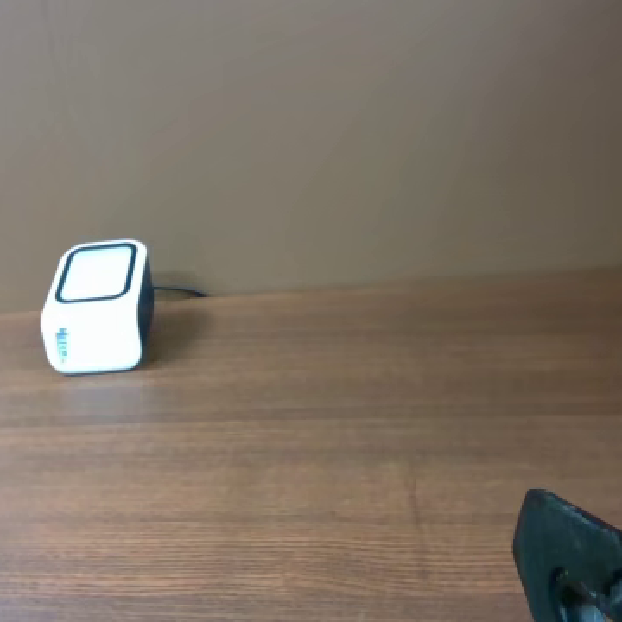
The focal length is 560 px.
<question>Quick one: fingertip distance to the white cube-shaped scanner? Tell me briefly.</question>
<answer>Estimated at 16.8 in.</answer>
